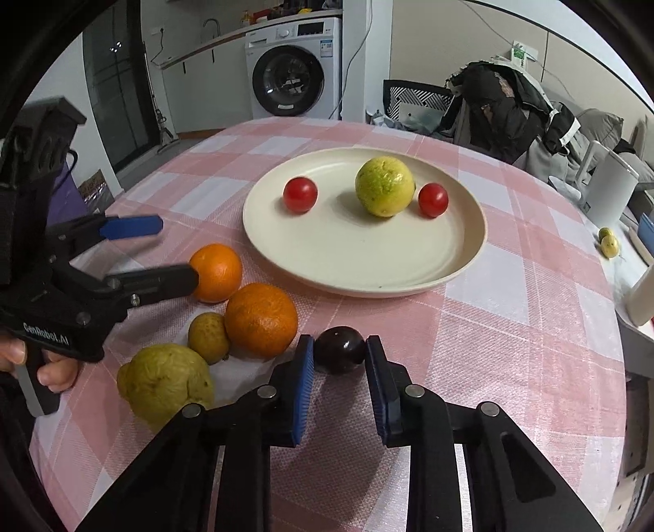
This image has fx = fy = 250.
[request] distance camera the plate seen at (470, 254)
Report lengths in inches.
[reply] Its depth is about 6.3 inches.
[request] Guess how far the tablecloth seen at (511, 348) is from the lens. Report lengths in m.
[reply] Depth: 0.134 meters.
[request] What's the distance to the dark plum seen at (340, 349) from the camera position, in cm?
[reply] Depth: 11.5 centimeters.
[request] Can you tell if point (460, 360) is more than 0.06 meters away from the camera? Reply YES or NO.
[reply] YES.
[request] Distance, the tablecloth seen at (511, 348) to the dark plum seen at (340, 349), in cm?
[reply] About 11.6 centimeters, straight-line.
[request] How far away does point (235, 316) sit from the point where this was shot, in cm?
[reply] 11.8 centimeters from the camera.
